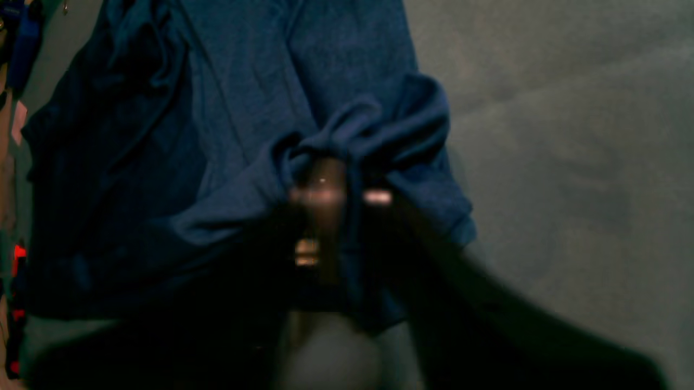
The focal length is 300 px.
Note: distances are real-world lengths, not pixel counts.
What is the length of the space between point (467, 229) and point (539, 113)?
0.06m

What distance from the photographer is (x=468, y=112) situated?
14.5 centimetres

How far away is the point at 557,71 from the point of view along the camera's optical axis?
130 millimetres

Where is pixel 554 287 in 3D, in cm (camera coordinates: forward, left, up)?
(12.4, -8.7, -3.9)

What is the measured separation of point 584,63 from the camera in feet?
0.41

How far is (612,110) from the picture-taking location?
0.394 ft

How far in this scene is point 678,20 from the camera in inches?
4.43

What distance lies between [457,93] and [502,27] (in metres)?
0.04

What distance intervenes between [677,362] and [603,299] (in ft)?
0.10

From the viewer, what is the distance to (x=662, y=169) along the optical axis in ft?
0.37

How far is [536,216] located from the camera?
0.13 m

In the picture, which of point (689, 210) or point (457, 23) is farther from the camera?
point (457, 23)

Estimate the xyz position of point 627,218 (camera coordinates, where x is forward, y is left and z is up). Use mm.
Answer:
(116, -110, -9)

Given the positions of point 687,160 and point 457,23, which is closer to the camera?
point 687,160

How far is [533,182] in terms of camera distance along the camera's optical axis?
131mm

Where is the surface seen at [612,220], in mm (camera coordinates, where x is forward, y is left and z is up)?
(118, -106, -10)

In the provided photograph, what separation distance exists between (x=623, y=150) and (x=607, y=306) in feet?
0.20

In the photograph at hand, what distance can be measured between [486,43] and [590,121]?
59 mm

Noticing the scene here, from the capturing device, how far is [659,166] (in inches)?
4.43

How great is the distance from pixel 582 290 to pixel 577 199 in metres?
0.04
